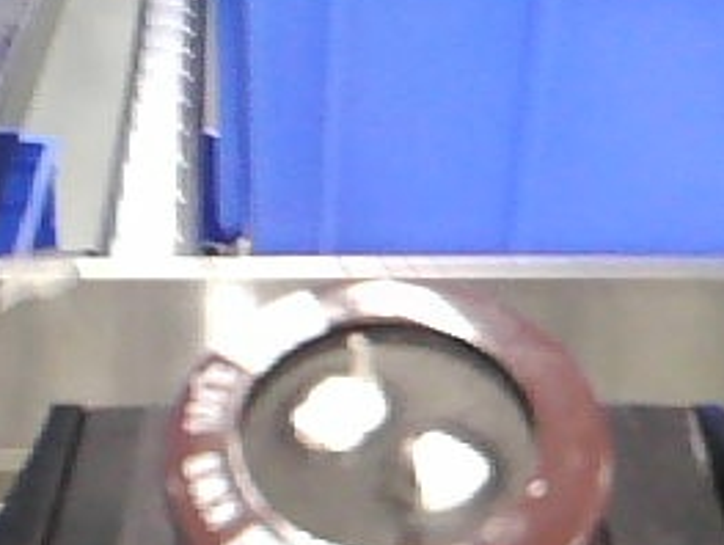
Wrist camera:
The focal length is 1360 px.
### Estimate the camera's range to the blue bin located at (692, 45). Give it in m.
0.451 m

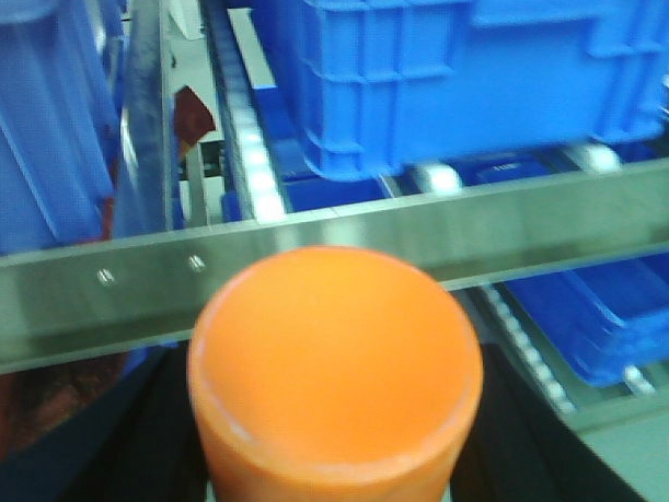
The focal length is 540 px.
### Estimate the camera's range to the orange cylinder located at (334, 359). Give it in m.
0.083 m

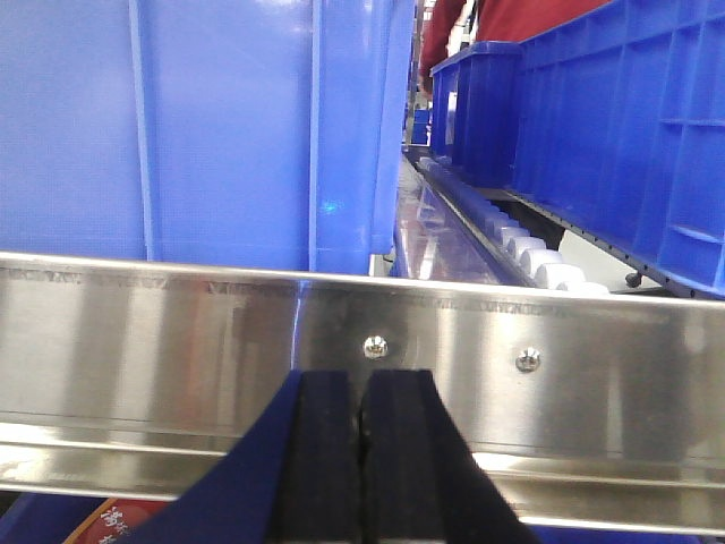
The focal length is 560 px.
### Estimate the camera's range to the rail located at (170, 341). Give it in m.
0.227 m

